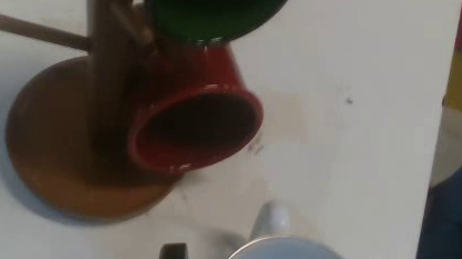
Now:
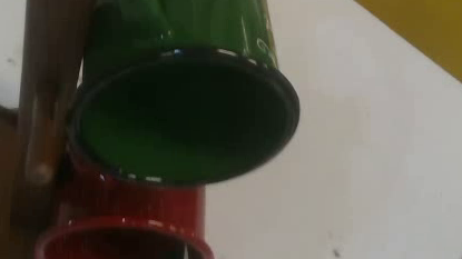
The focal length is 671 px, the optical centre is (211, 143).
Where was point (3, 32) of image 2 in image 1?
[23, 9]
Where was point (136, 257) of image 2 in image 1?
[198, 139]
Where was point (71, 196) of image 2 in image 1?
[142, 91]
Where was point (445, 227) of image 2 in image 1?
[427, 56]
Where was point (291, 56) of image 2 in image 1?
out of view
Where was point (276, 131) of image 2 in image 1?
out of view
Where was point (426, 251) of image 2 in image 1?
[418, 79]
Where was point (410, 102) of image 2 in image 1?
out of view
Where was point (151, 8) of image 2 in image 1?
out of view
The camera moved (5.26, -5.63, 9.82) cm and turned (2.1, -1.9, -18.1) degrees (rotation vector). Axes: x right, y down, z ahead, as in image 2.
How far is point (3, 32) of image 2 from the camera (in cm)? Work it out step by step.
Same point in image 1: (23, 9)
Lens distortion: small
Corrected for the turn = (23, 9) rotated by (-2.1, 1.9, 18.1) degrees = (94, -12)
Shift in x = 94 − 3 = 91 px
Pixels from centre = 94 − 211 = -117 px
Depth = (focal length × move right − pixels from centre × move ahead) / shift = (671 × 5.26 − (-117) × 9.82) / 91 = (3529.46 − (-1148.94)) / 91 = 4678.4 / 91 = 51.4 cm
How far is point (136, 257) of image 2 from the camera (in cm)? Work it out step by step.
Same point in image 1: (198, 139)
Lens distortion: small
Corrected for the turn = (198, 139) rotated by (-2.1, 1.9, 18.1) degrees = (218, 163)
Shift in y = 163 − 257 = -94 px
Pixels from centre = 163 − 143 = 20 px
Depth = (focal length × move down − pixels from centre × move ahead) / shift = (671 × (-5.63) − 20 × 9.82) / (-94) = (-3777.73 − 196.4) / (-94) = -3974.13 / (-94) = 42.3 cm
